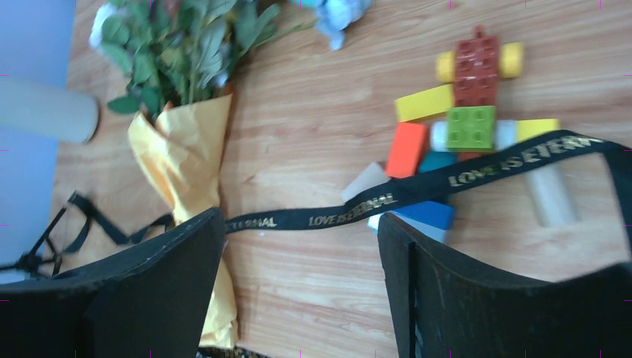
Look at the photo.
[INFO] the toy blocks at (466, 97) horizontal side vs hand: Right
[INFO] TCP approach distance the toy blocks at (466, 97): 134 millimetres
